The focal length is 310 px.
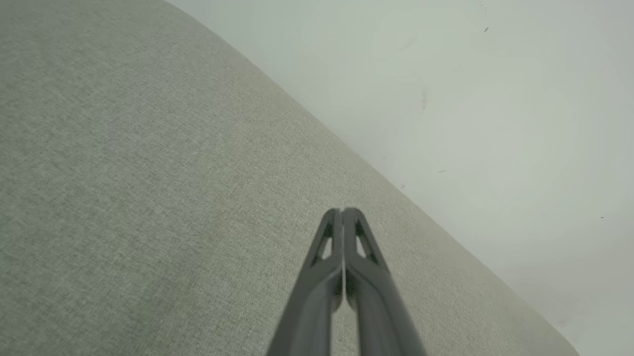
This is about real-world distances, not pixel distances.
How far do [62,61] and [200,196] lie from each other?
136 mm

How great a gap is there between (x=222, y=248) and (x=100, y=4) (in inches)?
11.12

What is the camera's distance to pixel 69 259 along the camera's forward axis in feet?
0.480

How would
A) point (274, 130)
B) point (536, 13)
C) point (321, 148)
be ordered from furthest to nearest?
point (536, 13) > point (321, 148) > point (274, 130)

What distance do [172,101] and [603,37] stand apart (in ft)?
2.352

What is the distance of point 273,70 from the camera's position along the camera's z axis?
0.636 m

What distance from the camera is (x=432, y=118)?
655 millimetres

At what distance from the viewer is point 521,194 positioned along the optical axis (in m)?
0.732

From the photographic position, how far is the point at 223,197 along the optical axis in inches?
8.61

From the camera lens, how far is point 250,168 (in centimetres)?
25.7

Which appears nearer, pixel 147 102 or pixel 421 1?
pixel 147 102

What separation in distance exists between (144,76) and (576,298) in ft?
3.575

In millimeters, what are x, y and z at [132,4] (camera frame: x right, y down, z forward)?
(-204, -192, 345)

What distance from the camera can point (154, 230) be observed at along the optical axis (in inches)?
6.97

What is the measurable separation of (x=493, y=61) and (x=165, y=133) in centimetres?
59.2

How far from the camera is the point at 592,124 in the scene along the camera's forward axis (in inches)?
24.14

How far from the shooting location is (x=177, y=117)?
245 millimetres

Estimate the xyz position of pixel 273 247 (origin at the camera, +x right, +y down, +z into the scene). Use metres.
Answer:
(-0.030, 0.048, 0.218)

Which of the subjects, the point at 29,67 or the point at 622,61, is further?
the point at 622,61

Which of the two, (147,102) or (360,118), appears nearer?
(147,102)

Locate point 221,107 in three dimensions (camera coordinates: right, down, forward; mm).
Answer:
(-88, -66, 294)

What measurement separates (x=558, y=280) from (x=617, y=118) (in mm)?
451

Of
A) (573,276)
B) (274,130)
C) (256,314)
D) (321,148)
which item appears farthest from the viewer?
(573,276)
